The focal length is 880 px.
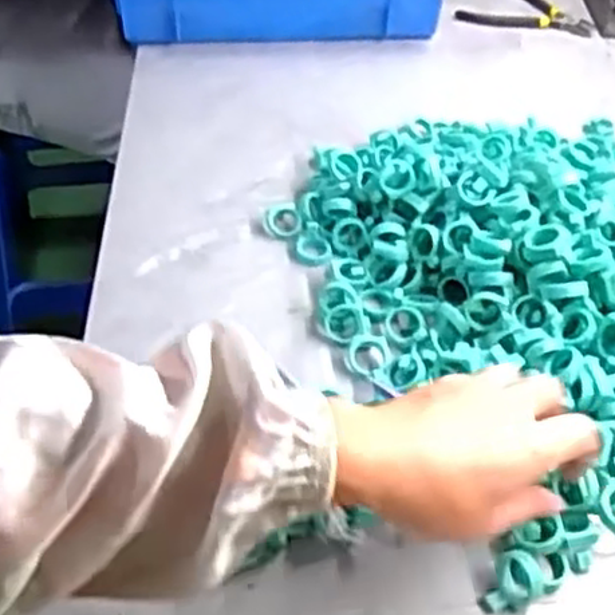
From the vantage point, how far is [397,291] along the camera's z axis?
2.097 ft

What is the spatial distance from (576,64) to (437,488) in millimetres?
720

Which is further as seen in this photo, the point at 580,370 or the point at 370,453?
the point at 580,370

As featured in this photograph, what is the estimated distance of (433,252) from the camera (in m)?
0.633

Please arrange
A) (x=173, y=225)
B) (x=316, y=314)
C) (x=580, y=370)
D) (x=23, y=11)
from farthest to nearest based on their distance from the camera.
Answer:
(x=23, y=11) → (x=173, y=225) → (x=316, y=314) → (x=580, y=370)

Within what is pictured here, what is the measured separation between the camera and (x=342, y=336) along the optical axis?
2.002 ft

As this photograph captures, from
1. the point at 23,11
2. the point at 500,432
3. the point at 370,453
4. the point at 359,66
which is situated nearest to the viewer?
the point at 370,453

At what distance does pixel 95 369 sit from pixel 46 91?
2.864 ft

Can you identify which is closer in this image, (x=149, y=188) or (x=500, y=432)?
(x=500, y=432)

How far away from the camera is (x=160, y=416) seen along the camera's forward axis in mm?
370

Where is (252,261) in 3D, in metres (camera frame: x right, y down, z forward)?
(-0.043, -0.036, 0.671)

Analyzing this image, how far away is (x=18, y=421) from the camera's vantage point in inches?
13.99

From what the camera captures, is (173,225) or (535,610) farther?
(173,225)

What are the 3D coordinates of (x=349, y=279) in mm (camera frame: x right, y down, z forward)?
(30, -22, 646)

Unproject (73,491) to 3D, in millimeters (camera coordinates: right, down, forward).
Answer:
(-94, 73, 357)

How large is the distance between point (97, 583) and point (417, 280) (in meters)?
0.323

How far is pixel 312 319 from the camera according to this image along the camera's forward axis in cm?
62.9

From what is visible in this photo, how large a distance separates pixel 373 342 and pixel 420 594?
17.3cm

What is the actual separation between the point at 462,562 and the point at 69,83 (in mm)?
891

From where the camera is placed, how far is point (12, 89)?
1156mm

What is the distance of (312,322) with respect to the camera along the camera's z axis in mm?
628

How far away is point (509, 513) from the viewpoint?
44.0 centimetres

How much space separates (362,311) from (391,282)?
43mm
